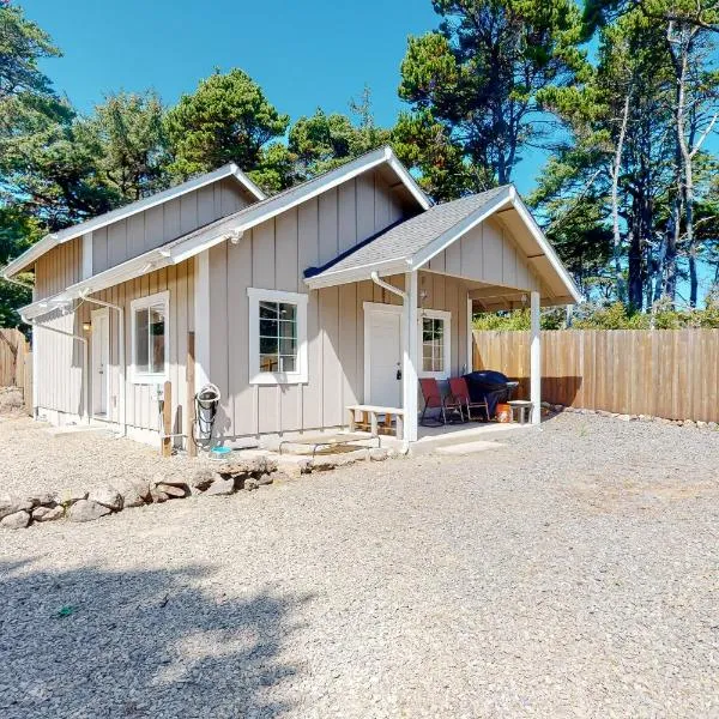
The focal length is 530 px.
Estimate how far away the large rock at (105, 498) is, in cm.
527.7
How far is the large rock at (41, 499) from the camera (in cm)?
503.9
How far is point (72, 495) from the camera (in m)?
5.172
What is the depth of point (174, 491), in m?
5.730
